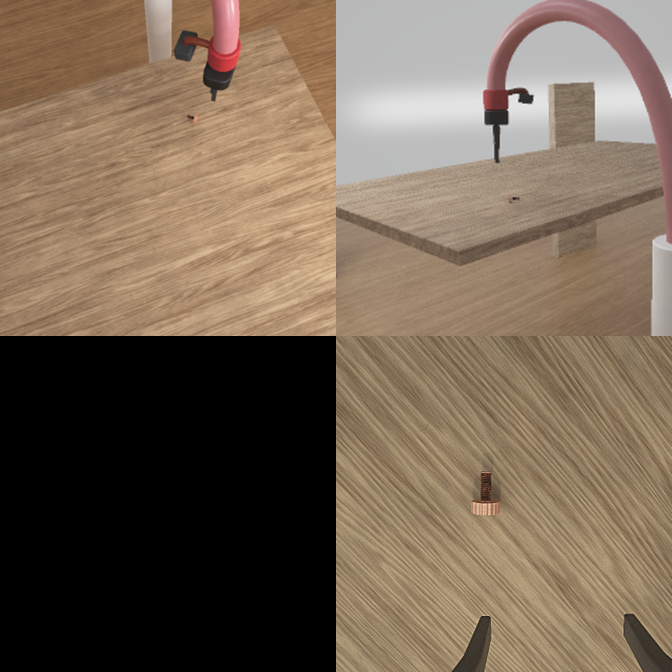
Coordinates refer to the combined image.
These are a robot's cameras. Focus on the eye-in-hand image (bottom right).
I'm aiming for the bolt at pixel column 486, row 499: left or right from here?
left
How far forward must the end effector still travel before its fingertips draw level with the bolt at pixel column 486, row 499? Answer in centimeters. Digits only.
9.8
